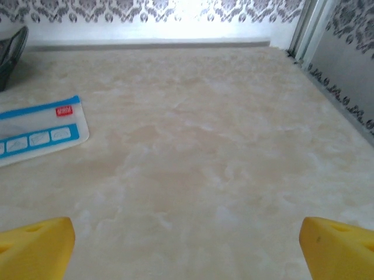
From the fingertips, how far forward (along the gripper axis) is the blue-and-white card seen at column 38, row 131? 0.161 metres
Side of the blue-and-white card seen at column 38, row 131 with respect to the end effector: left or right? Left
